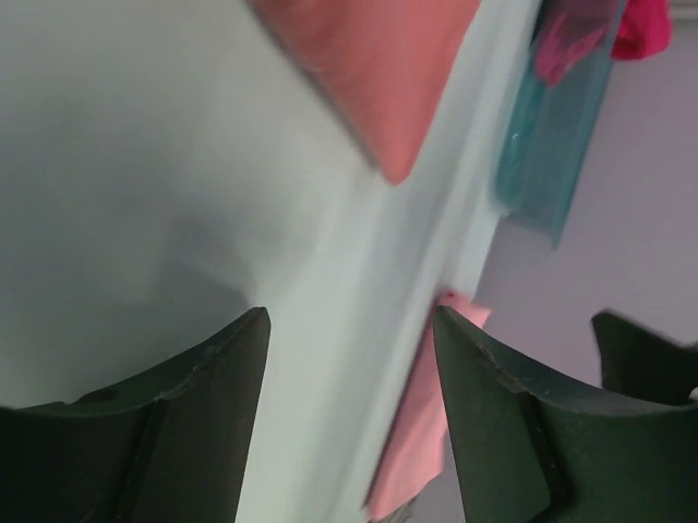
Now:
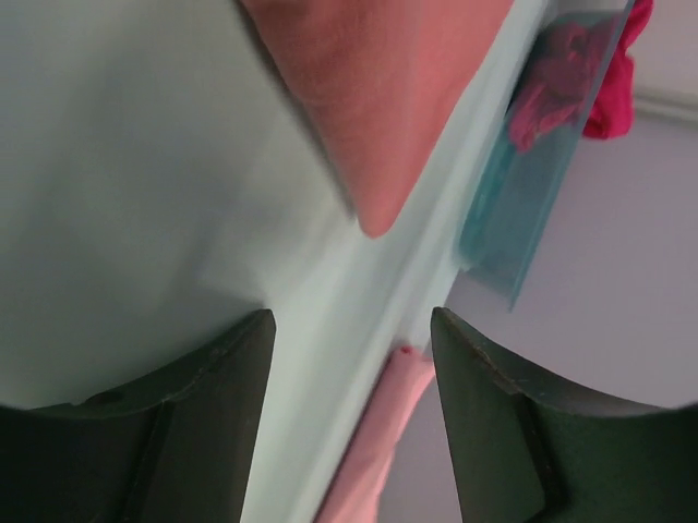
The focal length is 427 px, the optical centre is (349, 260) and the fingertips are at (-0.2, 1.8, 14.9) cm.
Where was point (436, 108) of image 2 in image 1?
[438, 56]
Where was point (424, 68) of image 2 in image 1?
[417, 20]
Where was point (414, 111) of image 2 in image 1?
[413, 62]
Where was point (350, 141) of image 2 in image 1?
[356, 99]
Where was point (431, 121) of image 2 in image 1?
[434, 69]
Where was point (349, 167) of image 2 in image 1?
[361, 123]
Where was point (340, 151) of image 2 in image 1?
[350, 110]
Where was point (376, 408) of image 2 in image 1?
[429, 348]
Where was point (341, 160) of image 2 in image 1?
[353, 118]
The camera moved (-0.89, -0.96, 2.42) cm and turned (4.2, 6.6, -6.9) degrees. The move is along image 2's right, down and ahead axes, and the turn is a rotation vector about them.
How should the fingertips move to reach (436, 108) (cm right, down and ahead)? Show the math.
Match in image 1: (438, 56)
Lens distortion: small
Corrected for the turn = (438, 56) rotated by (-4.2, -6.6, 6.9) degrees = (407, 105)
Parallax in x = 407 - 436 = -29 px
Pixels from centre = 407 - 349 = 58 px
Depth = (focal length * move right - pixels from centre * move ahead) / parallax = (427 * (-0.89) - 58 * 2.42) / (-29) = (-380.03 - 140.36) / (-29) = -520.39 / (-29) = 17.9 cm
Right of the camera = (x - centre x) * depth / focal length = (436 - 349) * 17.9 / 427 = 3.6 cm
Down from the camera = (y - centre y) * depth / focal length = (108 - 260) * 17.9 / 427 = -6.4 cm
From the fingertips = (right, down, depth) - fingertips = (3.6, -6.4, 17.9) - (-0.2, 1.8, 14.9) = (3.8, -8.2, 3.0) cm
Would closing now pinch that exact spot? no
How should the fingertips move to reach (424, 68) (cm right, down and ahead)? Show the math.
Match in image 1: (417, 20)
Lens distortion: small
Corrected for the turn = (417, 20) rotated by (-4.2, -6.6, 6.9) degrees = (391, 69)
Parallax in x = 391 - 424 = -33 px
Pixels from centre = 391 - 349 = 42 px
Depth = (focal length * move right - pixels from centre * move ahead) / parallax = (427 * (-0.89) - 42 * 2.42) / (-33) = (-380.03 - 101.64) / (-33) = -481.67 / (-33) = 14.6 cm
Right of the camera = (x - centre x) * depth / focal length = (424 - 349) * 14.6 / 427 = 2.6 cm
Down from the camera = (y - centre y) * depth / focal length = (68 - 260) * 14.6 / 427 = -6.6 cm
From the fingertips = (right, down, depth) - fingertips = (2.6, -6.6, 14.6) - (-0.2, 1.8, 14.9) = (2.8, -8.4, -0.3) cm
Would closing now pinch that exact spot? no
